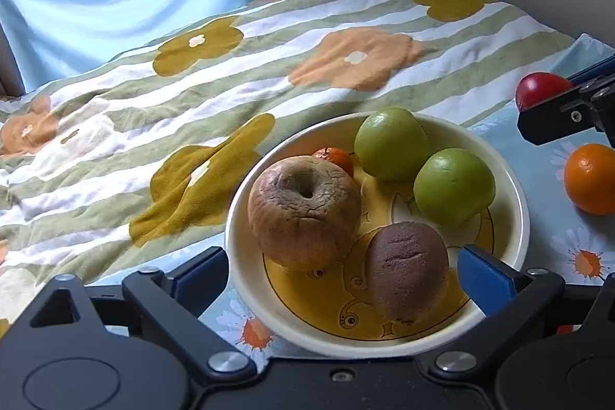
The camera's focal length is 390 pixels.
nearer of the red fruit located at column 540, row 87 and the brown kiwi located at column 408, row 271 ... red fruit
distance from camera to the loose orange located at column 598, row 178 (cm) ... 22.7
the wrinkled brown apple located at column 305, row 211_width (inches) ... 2.6
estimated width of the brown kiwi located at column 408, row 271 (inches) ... 1.9
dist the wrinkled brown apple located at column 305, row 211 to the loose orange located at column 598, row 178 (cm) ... 20.1
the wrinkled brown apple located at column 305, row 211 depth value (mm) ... 213
